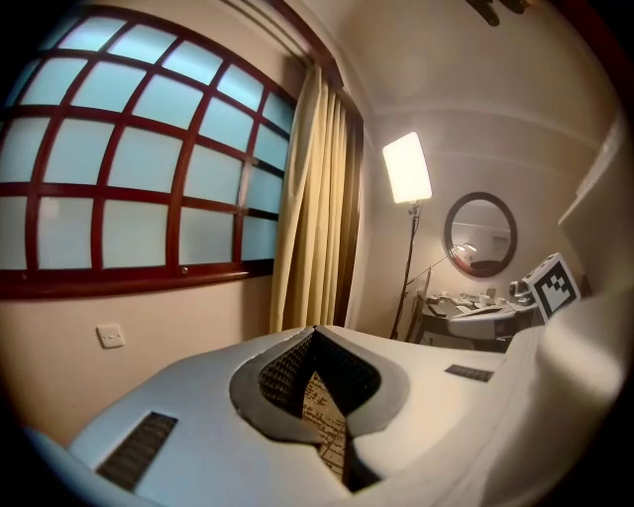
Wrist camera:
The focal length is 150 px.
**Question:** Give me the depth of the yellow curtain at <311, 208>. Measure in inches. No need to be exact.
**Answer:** 30 in.

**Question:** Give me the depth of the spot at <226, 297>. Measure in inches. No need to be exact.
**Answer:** 24 in.

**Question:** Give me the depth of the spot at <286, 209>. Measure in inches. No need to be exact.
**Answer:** 27 in.

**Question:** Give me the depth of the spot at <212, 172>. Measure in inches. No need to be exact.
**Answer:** 20 in.

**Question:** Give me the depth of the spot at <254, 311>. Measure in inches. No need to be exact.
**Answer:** 29 in.

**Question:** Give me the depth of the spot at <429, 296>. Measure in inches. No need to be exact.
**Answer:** 44 in.

